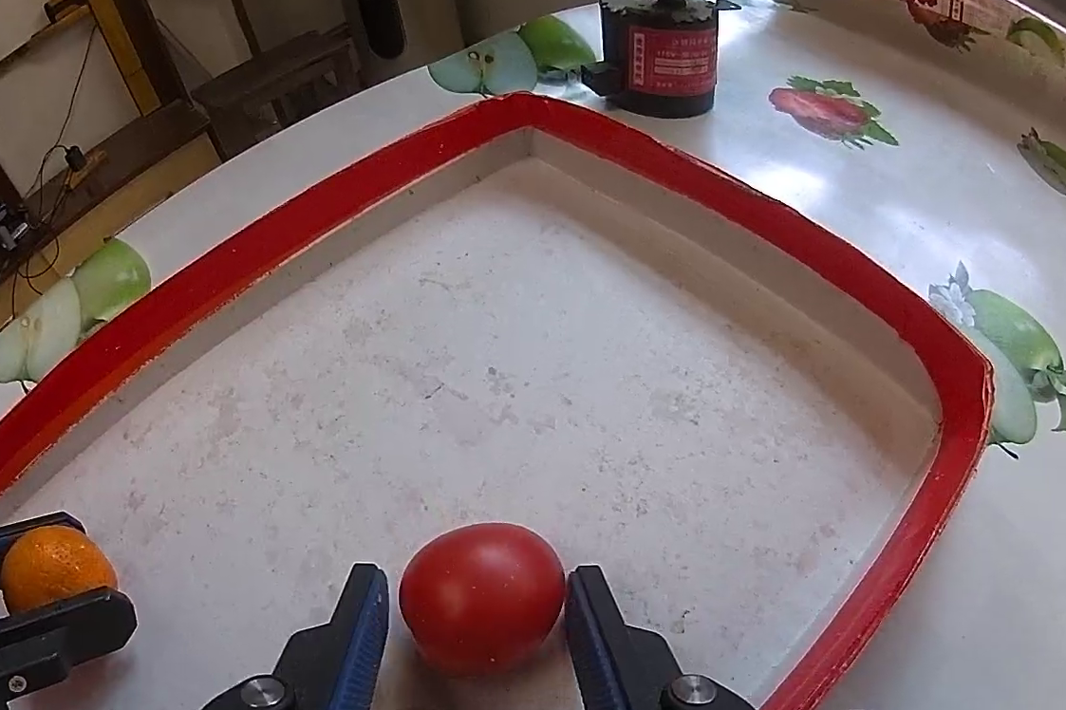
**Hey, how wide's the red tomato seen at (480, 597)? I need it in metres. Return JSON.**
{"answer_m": 0.033}

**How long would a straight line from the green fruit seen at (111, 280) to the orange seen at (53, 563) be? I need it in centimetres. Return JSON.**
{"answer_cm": 14.2}

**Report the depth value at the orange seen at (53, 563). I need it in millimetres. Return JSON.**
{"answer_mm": 129}

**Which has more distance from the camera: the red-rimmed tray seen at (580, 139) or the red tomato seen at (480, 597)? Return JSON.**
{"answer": "red-rimmed tray"}

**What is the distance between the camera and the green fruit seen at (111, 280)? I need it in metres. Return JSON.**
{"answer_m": 0.216}

